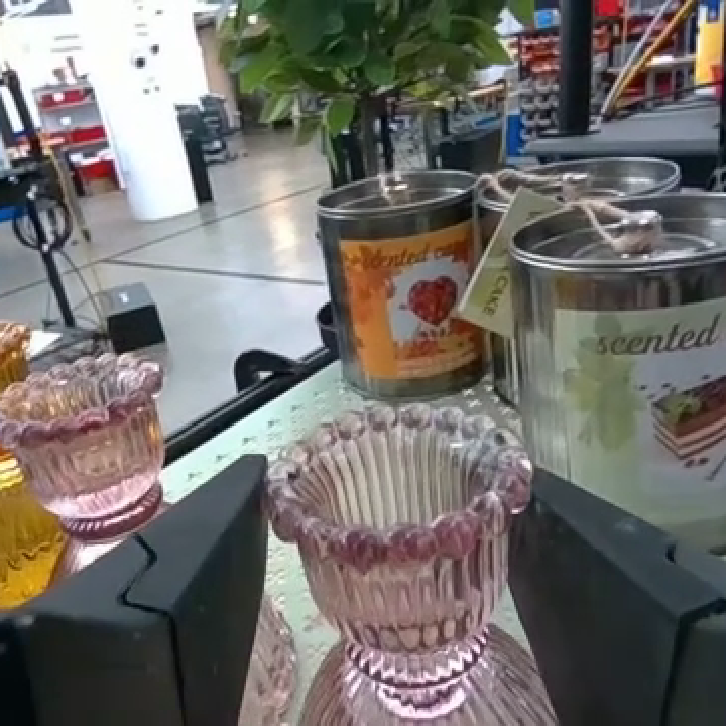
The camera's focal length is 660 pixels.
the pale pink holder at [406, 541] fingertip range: 2.4 cm
